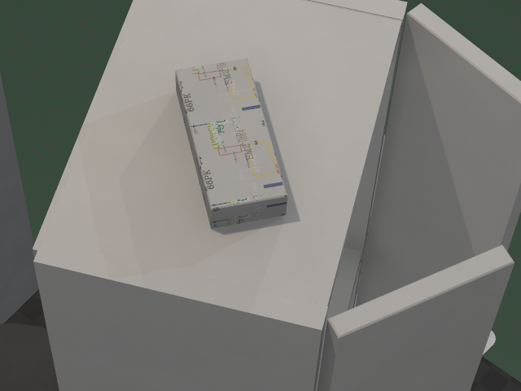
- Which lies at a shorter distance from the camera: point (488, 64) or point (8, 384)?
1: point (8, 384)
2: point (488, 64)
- 2
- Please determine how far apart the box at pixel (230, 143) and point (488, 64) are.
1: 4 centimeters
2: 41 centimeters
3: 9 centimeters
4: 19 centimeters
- 4
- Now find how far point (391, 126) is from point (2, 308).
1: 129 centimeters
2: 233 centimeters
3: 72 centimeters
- 1
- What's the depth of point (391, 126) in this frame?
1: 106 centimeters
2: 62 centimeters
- 1
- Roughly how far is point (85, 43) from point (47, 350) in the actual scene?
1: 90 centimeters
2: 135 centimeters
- 2
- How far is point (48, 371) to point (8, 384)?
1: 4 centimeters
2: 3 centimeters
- 1
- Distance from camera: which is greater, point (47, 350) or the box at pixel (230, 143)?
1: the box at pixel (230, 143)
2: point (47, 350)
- 2
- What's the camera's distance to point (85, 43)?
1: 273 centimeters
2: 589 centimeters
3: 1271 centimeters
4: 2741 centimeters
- 1
